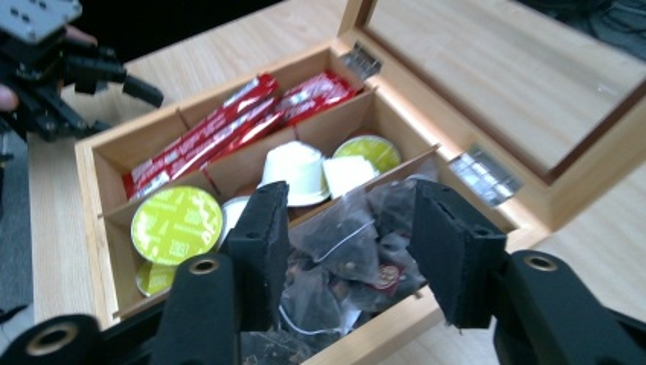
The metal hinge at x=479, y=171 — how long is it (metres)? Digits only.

0.037

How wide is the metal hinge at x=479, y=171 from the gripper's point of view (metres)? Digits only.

0.021

